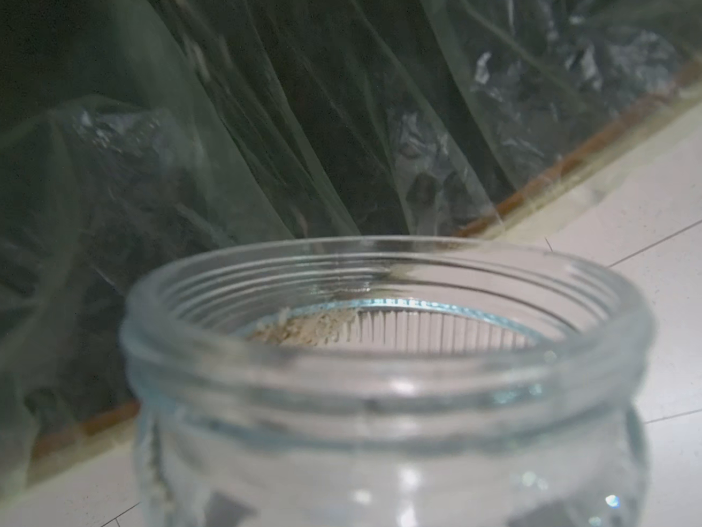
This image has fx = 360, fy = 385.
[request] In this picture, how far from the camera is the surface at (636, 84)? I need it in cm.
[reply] Roughly 10.0 centimetres.
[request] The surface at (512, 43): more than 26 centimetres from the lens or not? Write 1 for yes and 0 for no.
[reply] 0
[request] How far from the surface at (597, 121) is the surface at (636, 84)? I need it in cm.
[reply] Roughly 1.2 centimetres.
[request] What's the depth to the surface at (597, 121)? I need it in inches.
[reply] Roughly 4.3 inches.
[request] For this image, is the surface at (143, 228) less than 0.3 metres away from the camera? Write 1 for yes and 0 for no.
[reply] 1
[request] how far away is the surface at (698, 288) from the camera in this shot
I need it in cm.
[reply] Roughly 26.5 centimetres.
